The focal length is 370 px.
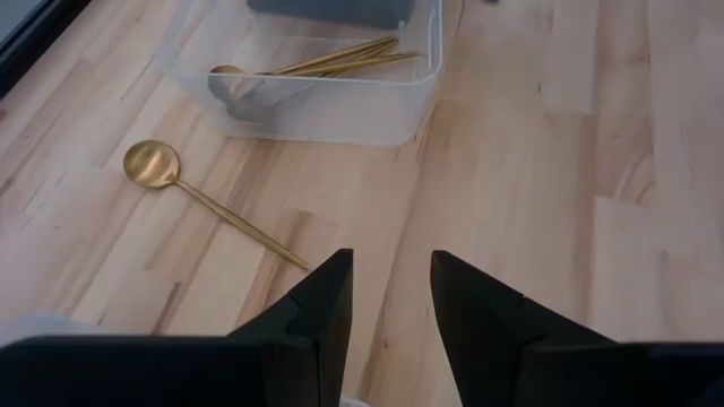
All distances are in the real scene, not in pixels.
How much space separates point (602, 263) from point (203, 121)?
34.1 cm

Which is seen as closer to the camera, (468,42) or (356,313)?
(356,313)

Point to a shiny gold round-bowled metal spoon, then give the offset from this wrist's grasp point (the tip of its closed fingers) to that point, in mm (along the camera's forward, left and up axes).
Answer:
[206,198], offset (177, 134, 26)

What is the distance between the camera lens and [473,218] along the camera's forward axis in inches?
10.99

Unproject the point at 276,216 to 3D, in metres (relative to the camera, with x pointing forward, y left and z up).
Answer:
(0.282, 0.068, -0.007)

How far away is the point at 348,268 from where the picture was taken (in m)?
0.093

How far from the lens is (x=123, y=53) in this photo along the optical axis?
0.358m

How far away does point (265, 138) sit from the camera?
31.2 cm

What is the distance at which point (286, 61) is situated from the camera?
0.350 meters

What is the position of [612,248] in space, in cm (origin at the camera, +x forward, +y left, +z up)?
(26.8, -18.3, -3.1)

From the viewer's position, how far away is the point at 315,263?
26.6 centimetres

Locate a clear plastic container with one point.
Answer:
(421,96)

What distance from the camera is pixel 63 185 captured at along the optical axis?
0.295 metres

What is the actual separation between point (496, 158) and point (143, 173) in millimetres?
283

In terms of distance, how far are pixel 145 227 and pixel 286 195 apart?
110mm

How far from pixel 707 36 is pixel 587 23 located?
0.112m

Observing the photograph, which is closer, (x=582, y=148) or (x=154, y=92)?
(x=582, y=148)

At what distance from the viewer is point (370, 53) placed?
0.348 metres

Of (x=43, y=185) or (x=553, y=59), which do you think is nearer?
(x=43, y=185)
